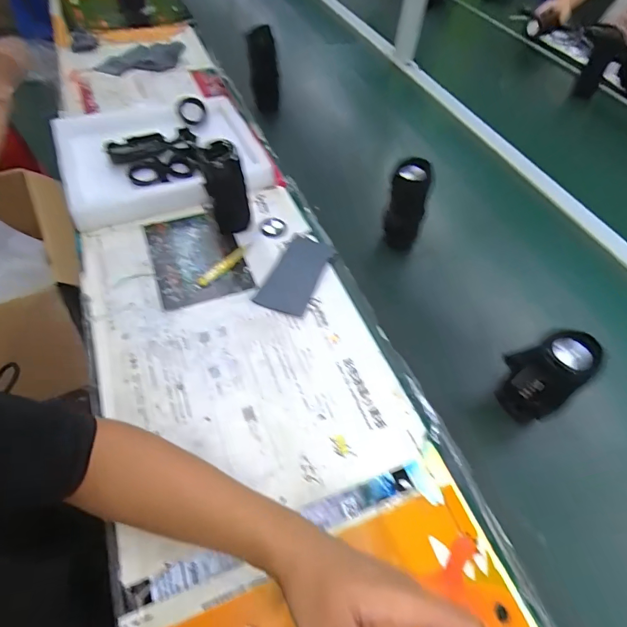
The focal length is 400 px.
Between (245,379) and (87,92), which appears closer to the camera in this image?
(245,379)

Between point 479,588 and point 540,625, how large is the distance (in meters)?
0.064

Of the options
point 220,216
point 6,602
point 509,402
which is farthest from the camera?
point 220,216

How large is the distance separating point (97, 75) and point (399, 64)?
2.798 ft

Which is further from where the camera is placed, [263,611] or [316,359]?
[316,359]

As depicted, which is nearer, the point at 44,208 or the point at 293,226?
the point at 293,226

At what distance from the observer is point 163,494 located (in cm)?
36.4

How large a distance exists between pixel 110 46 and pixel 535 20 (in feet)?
4.370

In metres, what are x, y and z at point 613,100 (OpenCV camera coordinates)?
(0.863, -0.614, 1.148)

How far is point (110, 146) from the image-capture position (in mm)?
774

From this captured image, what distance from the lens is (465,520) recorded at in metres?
0.446

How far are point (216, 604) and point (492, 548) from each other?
0.294 meters

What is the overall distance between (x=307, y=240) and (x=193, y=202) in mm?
214

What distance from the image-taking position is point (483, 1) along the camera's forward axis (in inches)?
72.49

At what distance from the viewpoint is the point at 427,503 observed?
45.3cm

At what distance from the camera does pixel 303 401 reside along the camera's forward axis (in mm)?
523

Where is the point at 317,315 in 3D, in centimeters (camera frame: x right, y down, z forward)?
(0.7, 0.3, 60.3)

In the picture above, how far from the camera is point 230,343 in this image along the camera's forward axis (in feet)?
1.867

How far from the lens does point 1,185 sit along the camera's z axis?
0.879 m

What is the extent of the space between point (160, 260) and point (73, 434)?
341 millimetres

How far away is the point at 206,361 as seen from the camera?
54.9cm

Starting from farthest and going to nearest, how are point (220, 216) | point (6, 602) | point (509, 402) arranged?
point (220, 216) > point (509, 402) > point (6, 602)

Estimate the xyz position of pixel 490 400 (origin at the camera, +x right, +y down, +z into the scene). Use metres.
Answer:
(0.244, 0.120, 0.550)
